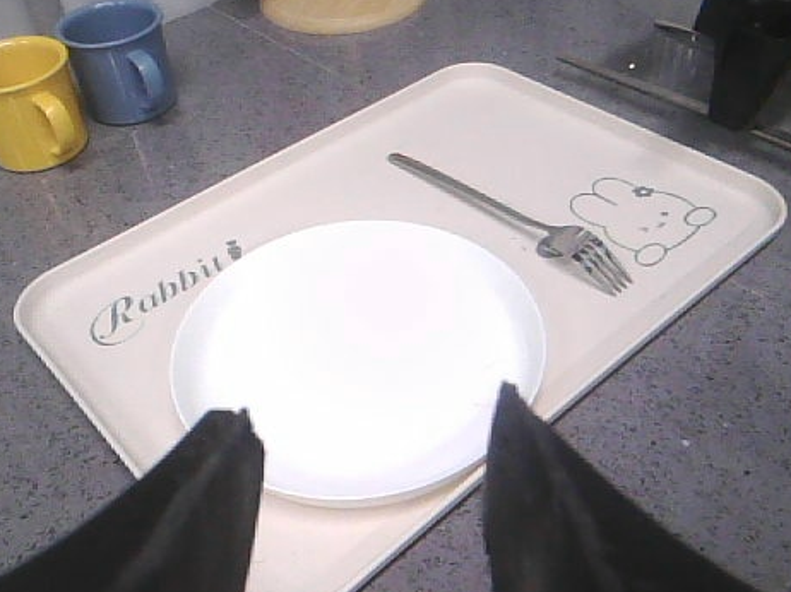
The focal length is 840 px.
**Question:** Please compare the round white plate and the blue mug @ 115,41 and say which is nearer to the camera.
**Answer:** round white plate

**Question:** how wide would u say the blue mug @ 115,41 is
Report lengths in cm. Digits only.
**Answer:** 6.5

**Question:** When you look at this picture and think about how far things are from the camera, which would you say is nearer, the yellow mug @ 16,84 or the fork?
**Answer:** fork

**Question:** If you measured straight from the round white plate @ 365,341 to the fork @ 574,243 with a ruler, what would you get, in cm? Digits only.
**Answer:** 13.7

